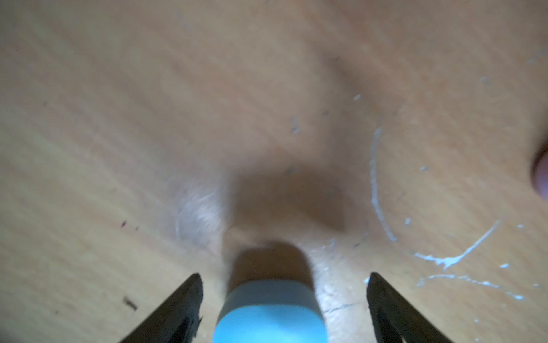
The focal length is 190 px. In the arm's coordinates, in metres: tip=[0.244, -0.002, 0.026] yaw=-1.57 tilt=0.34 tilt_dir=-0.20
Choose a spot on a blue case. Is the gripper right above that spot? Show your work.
Blue case: at (268, 314)
Where the gripper would land: (278, 257)
Offset right in the picture ≈ -0.006 m
Offset up in the picture ≈ -0.014 m
Picture right, in the arm's axes = (cos(yaw), sin(yaw)) = (cos(-1.57), sin(-1.57)) = (0.001, -1.000)
Picture up, in the arm's axes = (-sin(yaw), cos(yaw)) = (1.000, 0.001)
Move = offset right × picture right + offset up × picture up = -0.006 × (0.001, -1.000) + (-0.014) × (1.000, 0.001) = (-0.014, 0.006) m
Target = tip + move = (0.244, -0.002) + (-0.014, 0.006) = (0.230, 0.004) m
Length of the move = √((-0.014)² + 0.006²) = 0.015 m
Lined up (within 0.02 m)? 0.015 < 0.02, so yes
